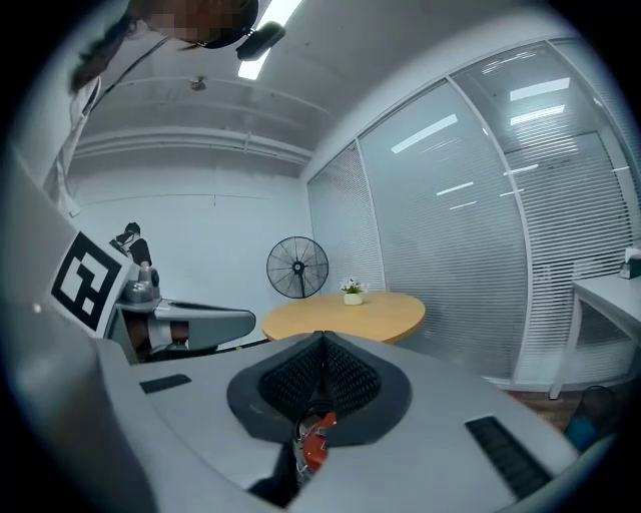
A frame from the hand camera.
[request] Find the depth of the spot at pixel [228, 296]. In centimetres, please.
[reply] roughly 170.5 cm
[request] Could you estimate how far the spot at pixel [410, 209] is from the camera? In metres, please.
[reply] roughly 1.084 m
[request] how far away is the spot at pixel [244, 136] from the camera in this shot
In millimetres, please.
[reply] roughly 1468 mm
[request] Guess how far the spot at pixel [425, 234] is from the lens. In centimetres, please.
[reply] roughly 100.9 cm
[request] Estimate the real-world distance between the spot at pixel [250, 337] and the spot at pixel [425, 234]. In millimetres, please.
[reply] roughly 2293 mm
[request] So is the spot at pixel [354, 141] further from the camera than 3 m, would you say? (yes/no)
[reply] no
